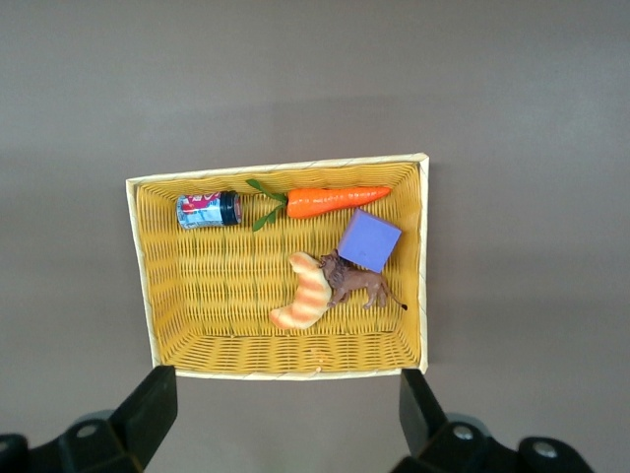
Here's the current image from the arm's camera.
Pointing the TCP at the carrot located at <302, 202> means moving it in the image up.
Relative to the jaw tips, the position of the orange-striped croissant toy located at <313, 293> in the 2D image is higher.
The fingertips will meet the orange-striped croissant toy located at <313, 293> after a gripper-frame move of 0.009 meters right, 0.060 meters down and 0.367 meters forward.
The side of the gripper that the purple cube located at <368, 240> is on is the right.
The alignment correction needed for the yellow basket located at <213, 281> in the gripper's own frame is 0.143 meters left and 0.053 meters down.
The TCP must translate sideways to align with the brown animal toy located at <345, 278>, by 0.052 meters right.
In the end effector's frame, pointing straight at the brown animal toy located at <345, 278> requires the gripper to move down.
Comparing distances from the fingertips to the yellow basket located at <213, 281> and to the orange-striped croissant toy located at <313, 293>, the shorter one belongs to the orange-striped croissant toy.
